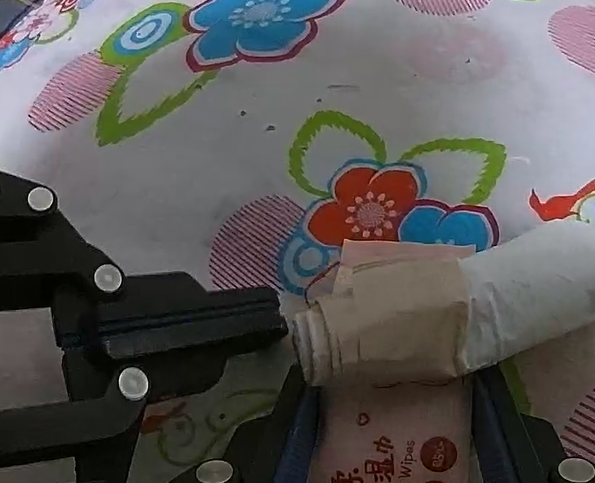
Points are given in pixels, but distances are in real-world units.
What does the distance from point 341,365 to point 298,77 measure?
0.134 meters

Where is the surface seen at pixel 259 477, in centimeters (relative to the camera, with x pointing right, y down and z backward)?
(-0.8, 4.1, -7.8)

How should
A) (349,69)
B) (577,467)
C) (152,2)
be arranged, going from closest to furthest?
(577,467) < (349,69) < (152,2)

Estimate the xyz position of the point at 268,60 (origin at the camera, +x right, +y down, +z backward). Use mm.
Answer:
(-15, -81, -210)

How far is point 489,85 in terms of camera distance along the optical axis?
0.591ft

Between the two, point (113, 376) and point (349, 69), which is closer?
point (113, 376)

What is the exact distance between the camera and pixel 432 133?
0.171 m

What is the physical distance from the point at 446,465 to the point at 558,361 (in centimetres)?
4.7

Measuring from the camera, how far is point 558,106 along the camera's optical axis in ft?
0.552

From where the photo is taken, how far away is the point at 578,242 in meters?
0.107

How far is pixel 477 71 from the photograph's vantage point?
0.608 feet

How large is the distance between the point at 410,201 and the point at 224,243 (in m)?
0.063

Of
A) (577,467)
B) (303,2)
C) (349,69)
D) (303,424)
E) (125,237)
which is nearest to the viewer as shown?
(577,467)

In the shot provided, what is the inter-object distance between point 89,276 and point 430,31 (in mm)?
178

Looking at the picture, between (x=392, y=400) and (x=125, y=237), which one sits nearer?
(x=392, y=400)

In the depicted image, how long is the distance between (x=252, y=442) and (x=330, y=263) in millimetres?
71

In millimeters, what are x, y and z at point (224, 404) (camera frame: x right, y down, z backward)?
(-22, 46, -134)

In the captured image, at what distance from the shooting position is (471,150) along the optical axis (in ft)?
0.538

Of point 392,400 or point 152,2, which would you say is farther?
point 152,2

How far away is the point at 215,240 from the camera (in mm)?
164

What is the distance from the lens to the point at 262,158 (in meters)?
0.179

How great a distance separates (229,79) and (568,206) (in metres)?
0.148

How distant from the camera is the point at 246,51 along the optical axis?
21.7 cm
